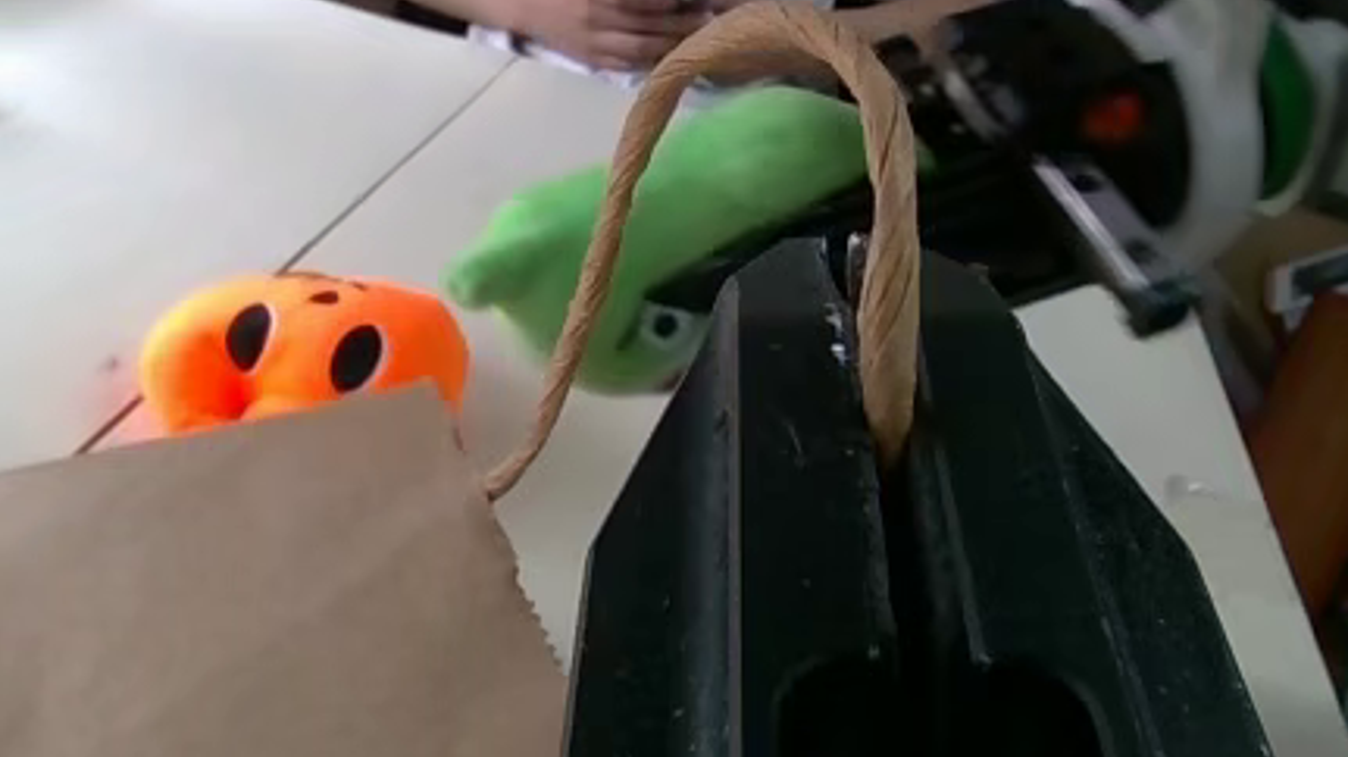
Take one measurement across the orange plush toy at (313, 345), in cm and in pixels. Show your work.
Physical size: about 9.4 cm
Endpoints: (141, 360), (462, 333)
Size in pixels = sqrt((462 - 141)^2 + (360 - 333)^2) = 322 px
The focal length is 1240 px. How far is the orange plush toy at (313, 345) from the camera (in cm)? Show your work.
Depth = focal length * physical size / size in pixels = 1240 * 9.4 / 322 = 36.2 cm
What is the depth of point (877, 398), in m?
0.068
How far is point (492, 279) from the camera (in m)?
0.224
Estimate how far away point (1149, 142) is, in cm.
24.6
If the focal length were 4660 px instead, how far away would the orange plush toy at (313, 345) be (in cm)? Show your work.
Depth = focal length * physical size / size in pixels = 4660 * 9.4 / 322 = 136.0 cm
